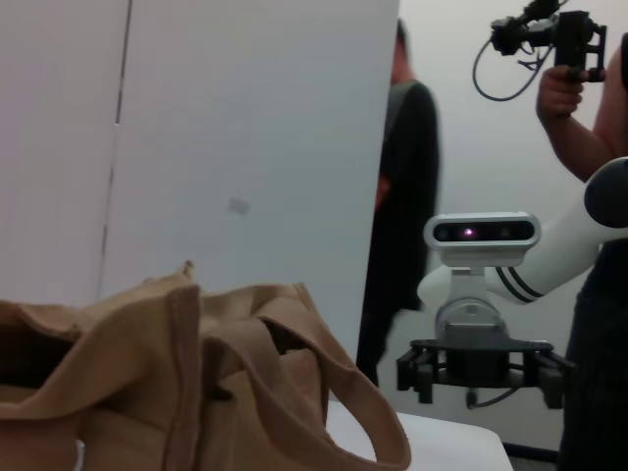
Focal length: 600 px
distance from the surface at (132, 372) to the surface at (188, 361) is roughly two centimetres
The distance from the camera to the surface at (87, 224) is eighty-six centimetres.
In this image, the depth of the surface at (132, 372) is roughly twenty-two centimetres.
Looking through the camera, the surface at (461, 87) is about one hundred eighty centimetres away.
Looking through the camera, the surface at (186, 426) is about twenty-two centimetres away.
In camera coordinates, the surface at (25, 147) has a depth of seventy-one centimetres.
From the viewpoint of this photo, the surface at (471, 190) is one hundred eighty centimetres away.
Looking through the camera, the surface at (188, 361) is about twenty-one centimetres away.
